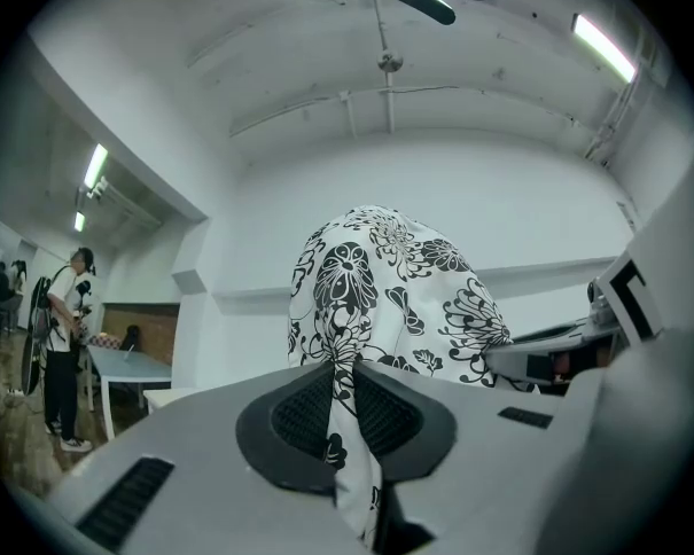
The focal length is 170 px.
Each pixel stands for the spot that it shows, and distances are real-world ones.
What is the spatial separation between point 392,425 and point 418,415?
2.0 cm

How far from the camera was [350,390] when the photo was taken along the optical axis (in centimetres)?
9.5

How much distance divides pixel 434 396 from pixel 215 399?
95 mm

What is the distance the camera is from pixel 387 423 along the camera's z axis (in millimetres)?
66

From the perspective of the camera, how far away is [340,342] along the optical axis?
104 millimetres

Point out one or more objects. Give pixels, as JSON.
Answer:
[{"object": "fabric", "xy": [347, 431]}]

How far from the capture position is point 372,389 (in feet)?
0.257

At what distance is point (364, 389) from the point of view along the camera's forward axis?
85 millimetres

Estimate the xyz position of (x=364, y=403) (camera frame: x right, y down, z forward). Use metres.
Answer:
(0.010, 0.070, 0.085)

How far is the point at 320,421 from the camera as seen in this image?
0.265ft

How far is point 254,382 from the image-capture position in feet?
0.247

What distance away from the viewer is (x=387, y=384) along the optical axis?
0.073m

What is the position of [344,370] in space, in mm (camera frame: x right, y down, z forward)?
(-1, 57, 98)

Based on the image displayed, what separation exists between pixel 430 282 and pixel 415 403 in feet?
0.443
